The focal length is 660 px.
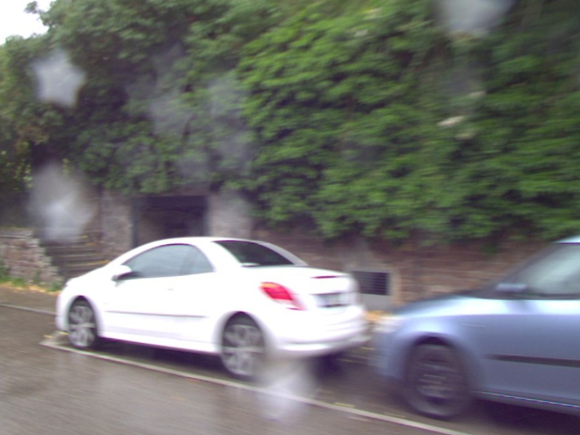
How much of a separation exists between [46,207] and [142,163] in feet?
18.7

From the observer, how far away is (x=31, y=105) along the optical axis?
45.5 ft

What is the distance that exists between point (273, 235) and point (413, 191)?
2.60 metres

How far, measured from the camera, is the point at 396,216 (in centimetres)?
1019

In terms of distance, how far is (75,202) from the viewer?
16376 millimetres

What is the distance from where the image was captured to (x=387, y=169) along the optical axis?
1020 centimetres

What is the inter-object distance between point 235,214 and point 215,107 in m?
2.02

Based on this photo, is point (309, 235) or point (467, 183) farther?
point (309, 235)

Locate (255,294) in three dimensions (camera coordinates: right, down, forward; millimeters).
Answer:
(-355, 741, 6587)

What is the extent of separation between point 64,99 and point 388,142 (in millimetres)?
6675

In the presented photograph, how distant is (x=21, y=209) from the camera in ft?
60.6

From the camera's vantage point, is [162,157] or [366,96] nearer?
[366,96]

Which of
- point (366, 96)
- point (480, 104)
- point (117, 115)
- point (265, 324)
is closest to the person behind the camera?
point (265, 324)

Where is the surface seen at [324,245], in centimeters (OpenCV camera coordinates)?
(54, 44, 1095)

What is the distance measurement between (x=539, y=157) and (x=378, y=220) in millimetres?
2382

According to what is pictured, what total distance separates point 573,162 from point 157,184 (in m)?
7.89

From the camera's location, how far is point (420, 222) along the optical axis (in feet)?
32.7

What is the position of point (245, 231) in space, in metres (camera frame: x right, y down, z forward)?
(-0.85, 0.26, 12.31)

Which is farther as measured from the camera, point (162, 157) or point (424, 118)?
point (162, 157)

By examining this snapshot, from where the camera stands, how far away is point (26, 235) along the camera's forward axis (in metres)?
17.5

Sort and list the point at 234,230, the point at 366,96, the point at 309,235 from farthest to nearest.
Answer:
the point at 234,230
the point at 309,235
the point at 366,96

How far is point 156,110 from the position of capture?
13.2m

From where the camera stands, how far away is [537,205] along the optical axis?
348 inches
